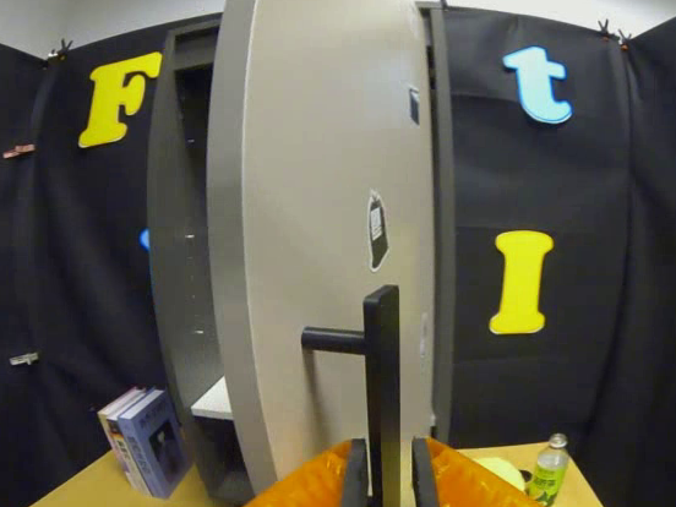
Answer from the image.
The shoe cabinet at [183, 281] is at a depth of 21.1 in.
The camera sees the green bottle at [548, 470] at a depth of 19.8 in.
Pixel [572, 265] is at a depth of 36.0 in.
